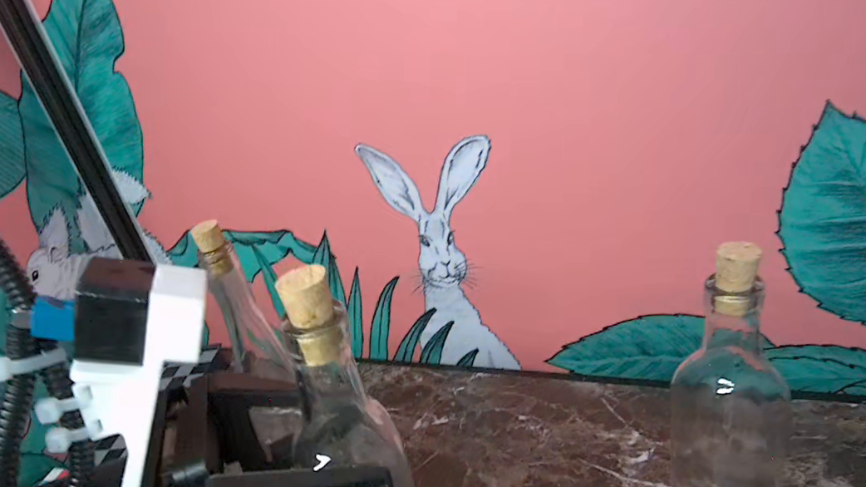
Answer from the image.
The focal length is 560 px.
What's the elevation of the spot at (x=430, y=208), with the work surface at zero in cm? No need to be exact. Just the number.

20

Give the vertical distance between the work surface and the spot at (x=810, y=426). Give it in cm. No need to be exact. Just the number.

0

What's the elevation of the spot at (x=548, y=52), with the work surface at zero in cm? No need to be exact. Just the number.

34

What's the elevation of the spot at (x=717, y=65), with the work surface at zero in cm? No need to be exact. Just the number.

31

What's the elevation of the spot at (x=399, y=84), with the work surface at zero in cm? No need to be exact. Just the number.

34

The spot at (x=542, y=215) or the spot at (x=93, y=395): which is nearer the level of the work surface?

spot at (x=542, y=215)

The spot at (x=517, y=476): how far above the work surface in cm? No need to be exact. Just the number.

0

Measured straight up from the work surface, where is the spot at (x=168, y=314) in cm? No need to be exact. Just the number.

38

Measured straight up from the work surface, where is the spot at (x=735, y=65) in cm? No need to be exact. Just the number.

30

